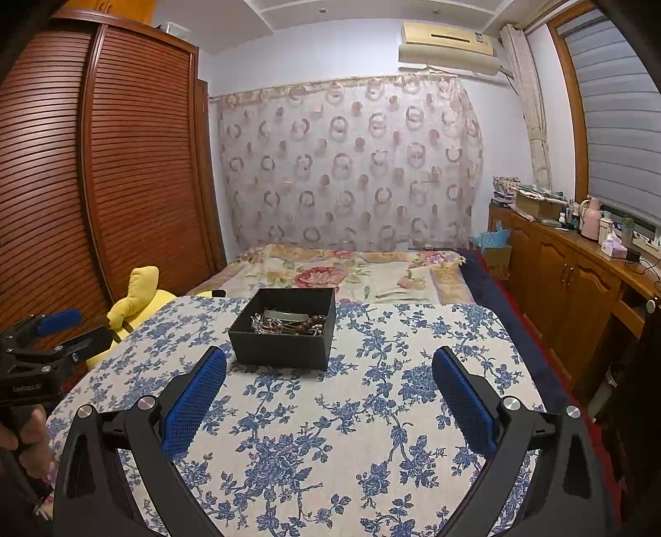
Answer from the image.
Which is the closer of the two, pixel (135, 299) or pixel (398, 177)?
pixel (135, 299)
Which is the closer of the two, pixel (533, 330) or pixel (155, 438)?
pixel (155, 438)
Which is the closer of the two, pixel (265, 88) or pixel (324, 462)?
pixel (324, 462)
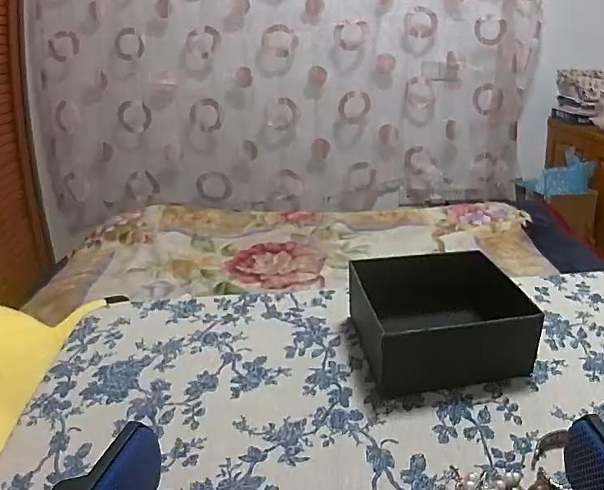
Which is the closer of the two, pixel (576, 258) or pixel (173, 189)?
pixel (576, 258)
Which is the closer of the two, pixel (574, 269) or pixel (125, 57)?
pixel (574, 269)
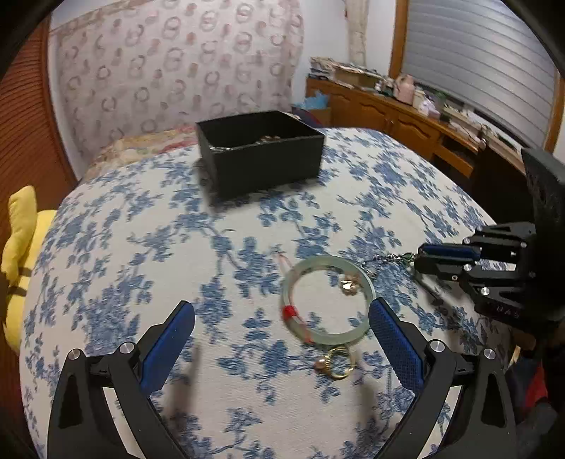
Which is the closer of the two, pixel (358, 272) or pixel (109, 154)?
pixel (358, 272)
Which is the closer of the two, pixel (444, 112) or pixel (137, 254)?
pixel (137, 254)
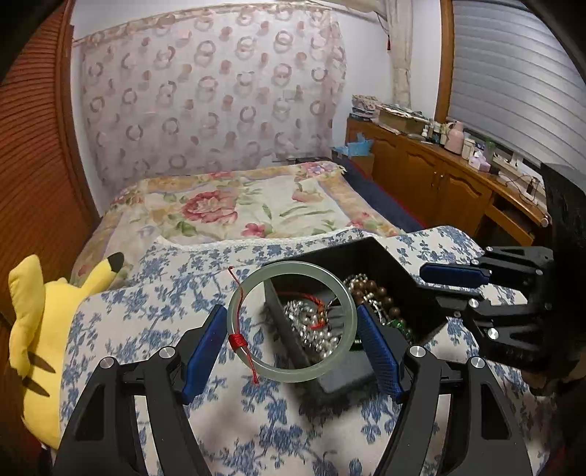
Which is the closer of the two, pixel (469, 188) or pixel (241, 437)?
pixel (241, 437)
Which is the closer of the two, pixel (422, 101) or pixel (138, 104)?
pixel (138, 104)
